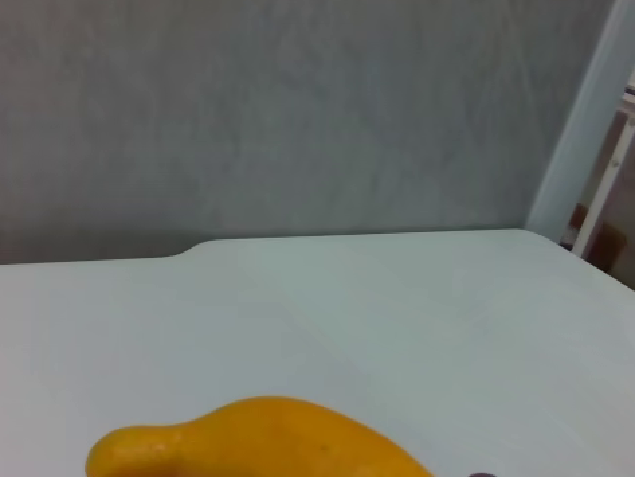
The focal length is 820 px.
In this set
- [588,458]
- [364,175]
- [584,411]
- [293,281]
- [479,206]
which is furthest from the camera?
[479,206]

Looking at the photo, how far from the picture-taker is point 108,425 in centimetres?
39.3

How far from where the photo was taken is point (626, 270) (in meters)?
1.95

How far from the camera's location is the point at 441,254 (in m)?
0.70

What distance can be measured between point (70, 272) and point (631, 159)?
143.2 cm

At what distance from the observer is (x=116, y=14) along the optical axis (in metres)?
0.50

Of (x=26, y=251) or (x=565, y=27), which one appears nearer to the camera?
(x=26, y=251)

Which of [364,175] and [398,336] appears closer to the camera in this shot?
[398,336]

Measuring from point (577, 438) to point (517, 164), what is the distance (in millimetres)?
353

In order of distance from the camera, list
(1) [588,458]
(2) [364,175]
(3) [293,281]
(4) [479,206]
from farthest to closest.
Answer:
1. (4) [479,206]
2. (2) [364,175]
3. (3) [293,281]
4. (1) [588,458]

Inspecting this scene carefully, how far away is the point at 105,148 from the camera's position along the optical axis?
1.784 feet

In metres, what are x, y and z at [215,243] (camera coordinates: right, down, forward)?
(-0.076, 0.004, 0.609)

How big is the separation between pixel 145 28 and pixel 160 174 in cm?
10.5

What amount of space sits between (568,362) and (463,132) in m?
0.24

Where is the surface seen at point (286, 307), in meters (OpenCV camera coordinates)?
(-0.021, 0.046, 0.546)

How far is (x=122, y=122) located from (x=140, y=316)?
137 millimetres

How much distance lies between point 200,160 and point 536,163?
14.00 inches

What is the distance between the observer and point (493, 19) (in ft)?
2.21

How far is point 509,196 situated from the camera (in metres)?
0.80

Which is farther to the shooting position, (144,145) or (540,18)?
(540,18)

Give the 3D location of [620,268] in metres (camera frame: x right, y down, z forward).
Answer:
(0.698, 0.070, 1.944)

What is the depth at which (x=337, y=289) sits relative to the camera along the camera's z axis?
0.59 m

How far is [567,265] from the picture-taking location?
0.75 metres
